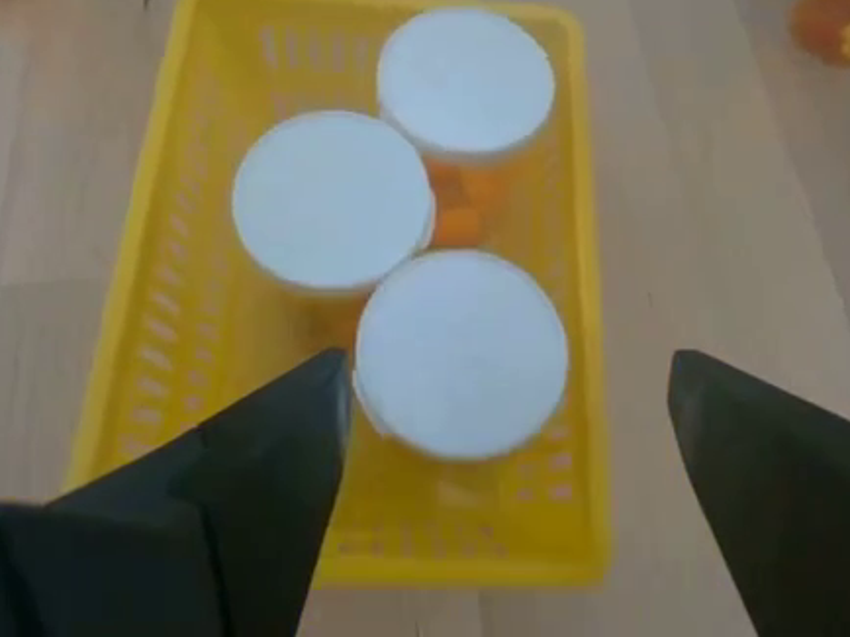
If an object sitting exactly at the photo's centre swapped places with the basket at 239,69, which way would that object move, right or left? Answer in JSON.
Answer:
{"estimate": "left"}
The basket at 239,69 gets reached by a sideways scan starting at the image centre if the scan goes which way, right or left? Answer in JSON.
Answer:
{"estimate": "left"}
